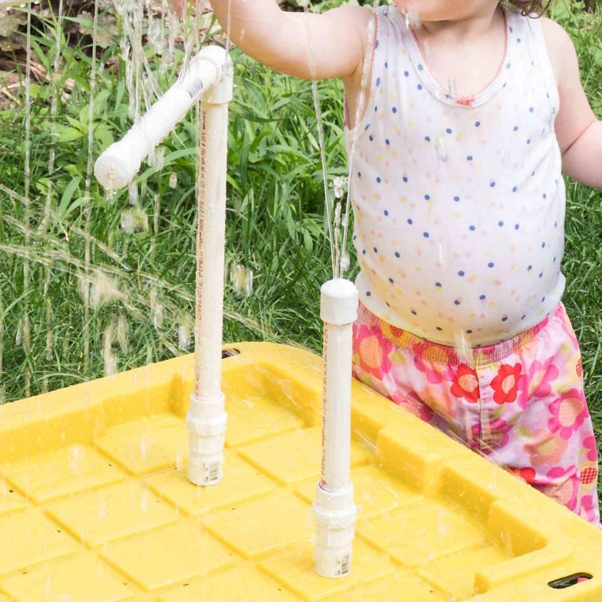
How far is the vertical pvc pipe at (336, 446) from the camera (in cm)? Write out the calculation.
Edges: (336, 277), (335, 577)
Actual span ≈ 31.6 cm
Span in pixels = sqrt((336 - 335)^2 + (577 - 277)^2) = 300 px
Focal length ≈ 3140 px
Distance = focal length * actual span / span in pixels = 3140 * 31.6 / 300 = 330.7 cm
